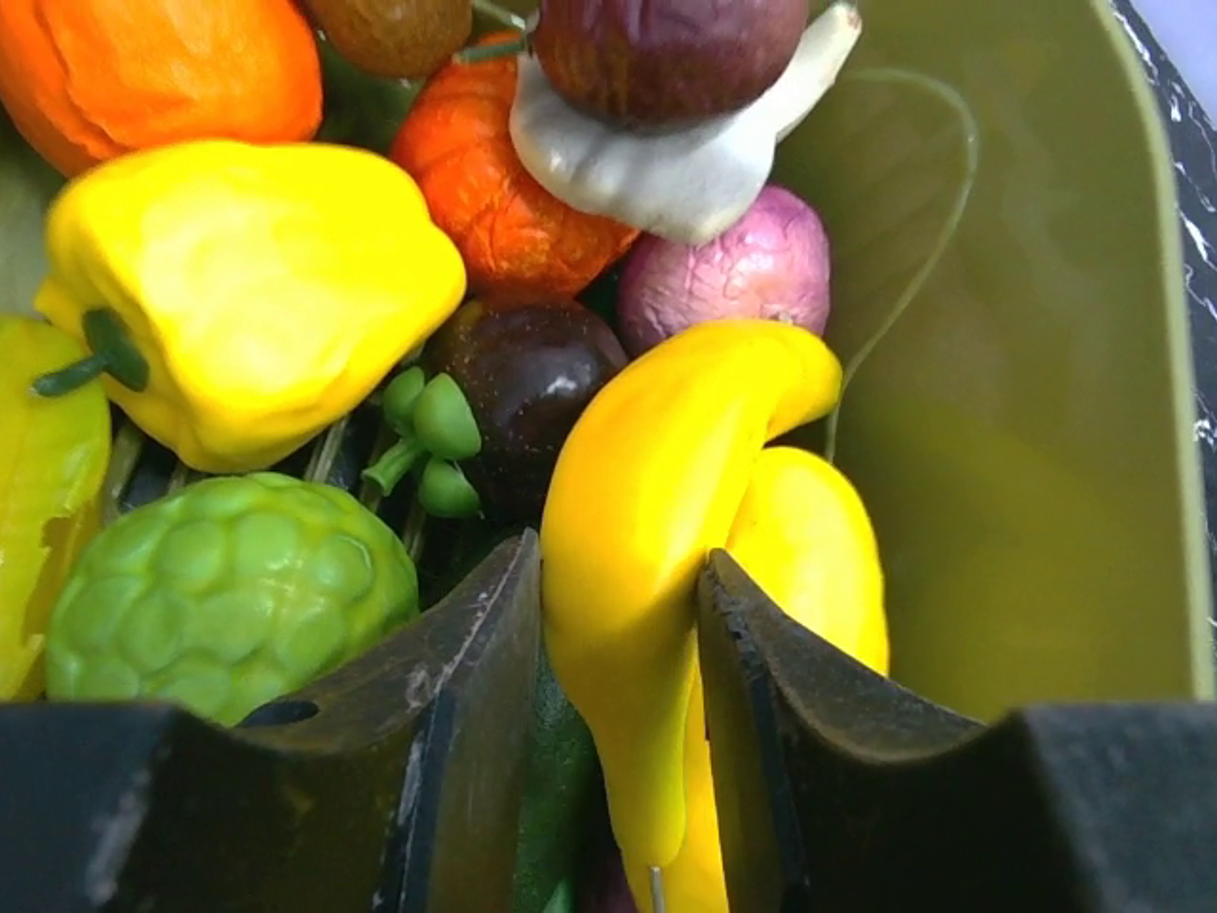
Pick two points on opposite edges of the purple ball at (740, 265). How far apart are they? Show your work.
Physical size ≈ 6.6 cm
Edges: (618, 280), (830, 255)
Size in pixels = √((830 − 618)² + (280 − 255)²) = 213 px
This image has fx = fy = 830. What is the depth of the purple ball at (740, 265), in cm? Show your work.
Distance from the camera = focal length × physical size ÷ size in pixels = 830 × 6.6 ÷ 213 = 25.7 cm
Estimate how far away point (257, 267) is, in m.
0.175
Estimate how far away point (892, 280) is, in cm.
25.8
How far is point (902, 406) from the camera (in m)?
0.245
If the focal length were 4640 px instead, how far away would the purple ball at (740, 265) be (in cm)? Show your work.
Distance from the camera = focal length × physical size ÷ size in pixels = 4640 × 6.6 ÷ 213 = 143.8 cm
